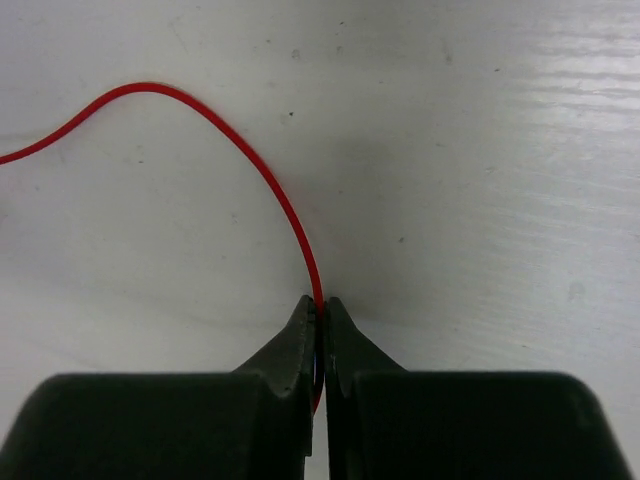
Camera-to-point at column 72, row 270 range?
Looks like 18.2 centimetres.
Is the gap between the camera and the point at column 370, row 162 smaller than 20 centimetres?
yes
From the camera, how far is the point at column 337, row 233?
Depth: 13.1 centimetres.
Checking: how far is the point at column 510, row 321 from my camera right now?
The camera is 12.5 centimetres from the point at column 510, row 321.
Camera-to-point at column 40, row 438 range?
The camera is 3.0 centimetres from the point at column 40, row 438.
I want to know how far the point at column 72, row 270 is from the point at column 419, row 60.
It's about 17.6 centimetres.
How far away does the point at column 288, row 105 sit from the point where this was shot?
About 11.8 centimetres.
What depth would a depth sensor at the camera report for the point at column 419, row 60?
10.2 centimetres or so.
